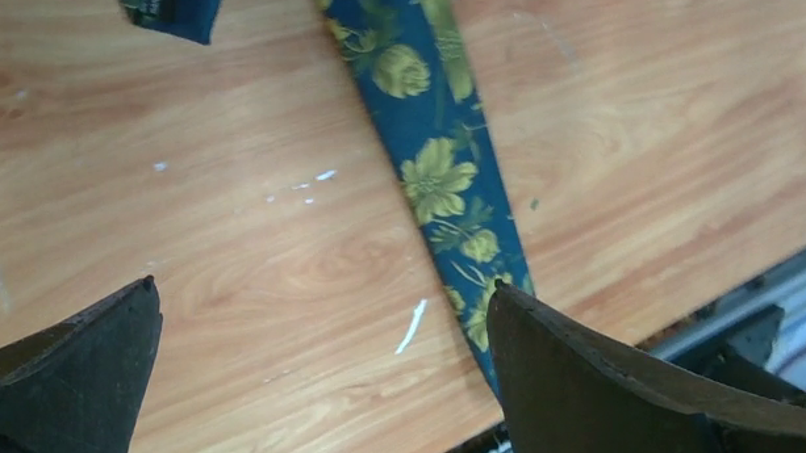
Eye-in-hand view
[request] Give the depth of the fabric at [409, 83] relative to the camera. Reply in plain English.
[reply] Around 22.8 cm.
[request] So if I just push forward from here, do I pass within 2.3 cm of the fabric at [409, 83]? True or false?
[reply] False
